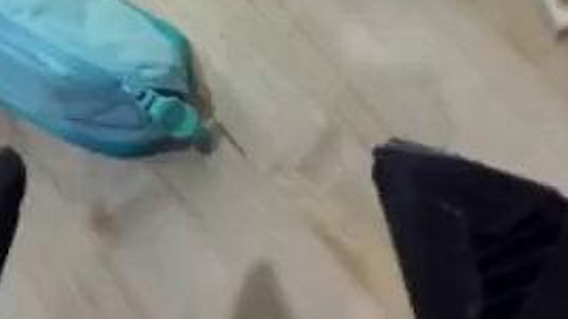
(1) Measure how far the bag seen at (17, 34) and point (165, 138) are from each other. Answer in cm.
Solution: 9.4 cm.
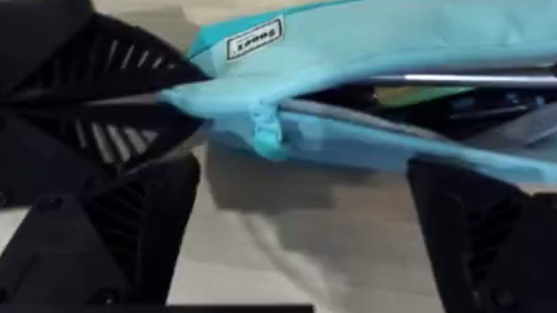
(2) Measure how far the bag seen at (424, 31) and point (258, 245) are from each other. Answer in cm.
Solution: 17.8 cm.
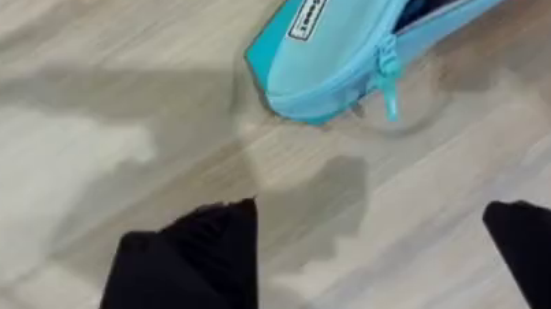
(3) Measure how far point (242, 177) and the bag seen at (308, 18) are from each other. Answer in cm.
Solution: 12.1 cm.
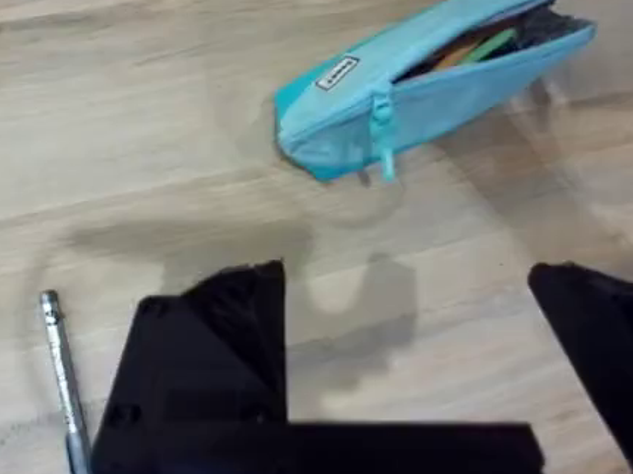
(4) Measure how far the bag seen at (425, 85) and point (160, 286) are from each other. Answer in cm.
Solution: 22.6 cm.
